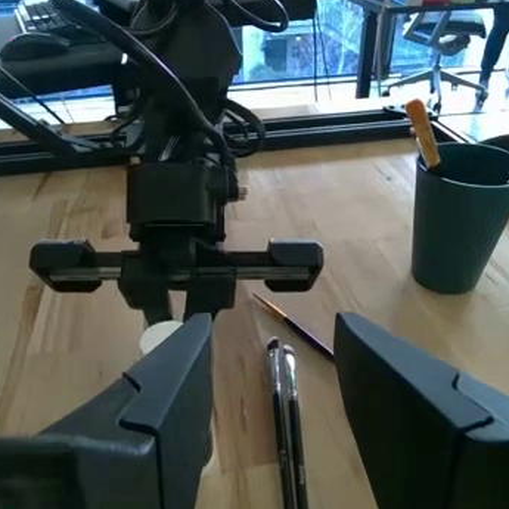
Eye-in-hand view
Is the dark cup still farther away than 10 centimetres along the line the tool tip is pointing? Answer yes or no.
Yes
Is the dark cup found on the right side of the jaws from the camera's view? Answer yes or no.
Yes
